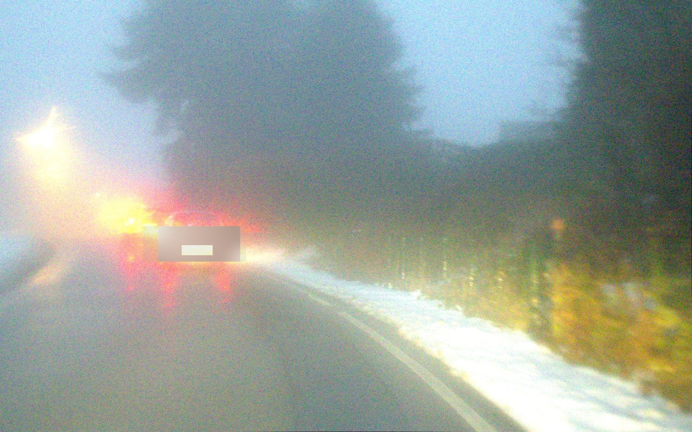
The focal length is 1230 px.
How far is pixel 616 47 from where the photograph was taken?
14064 mm

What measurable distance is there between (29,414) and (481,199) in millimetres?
13375

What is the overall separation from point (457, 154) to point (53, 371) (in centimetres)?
2272

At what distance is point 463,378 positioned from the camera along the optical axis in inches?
414

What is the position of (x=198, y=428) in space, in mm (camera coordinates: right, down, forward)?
(-970, 1436, 8224)

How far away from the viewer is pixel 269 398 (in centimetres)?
948

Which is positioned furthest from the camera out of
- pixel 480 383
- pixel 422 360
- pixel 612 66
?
pixel 612 66

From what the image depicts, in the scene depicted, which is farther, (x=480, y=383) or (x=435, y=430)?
(x=480, y=383)

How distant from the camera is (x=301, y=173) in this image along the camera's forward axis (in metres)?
34.2

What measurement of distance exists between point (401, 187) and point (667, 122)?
2392 cm

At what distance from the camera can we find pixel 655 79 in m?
11.0

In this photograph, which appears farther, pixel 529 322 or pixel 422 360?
pixel 529 322

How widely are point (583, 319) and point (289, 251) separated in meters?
24.1

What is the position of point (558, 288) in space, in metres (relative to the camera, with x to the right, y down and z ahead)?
(2.10, 0.74, 12.03)

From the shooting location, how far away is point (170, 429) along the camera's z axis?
8.25 m

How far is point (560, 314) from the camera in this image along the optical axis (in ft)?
39.7

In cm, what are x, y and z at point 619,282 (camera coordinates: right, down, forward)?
(237, 61, 1062)

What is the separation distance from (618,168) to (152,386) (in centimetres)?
442

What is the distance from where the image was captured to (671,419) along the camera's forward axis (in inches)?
338

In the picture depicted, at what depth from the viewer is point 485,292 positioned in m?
15.9

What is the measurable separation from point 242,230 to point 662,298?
19791mm

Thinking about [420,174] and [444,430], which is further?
[420,174]

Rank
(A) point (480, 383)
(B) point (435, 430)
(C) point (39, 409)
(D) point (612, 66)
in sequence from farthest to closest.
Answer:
(D) point (612, 66) > (A) point (480, 383) > (C) point (39, 409) > (B) point (435, 430)
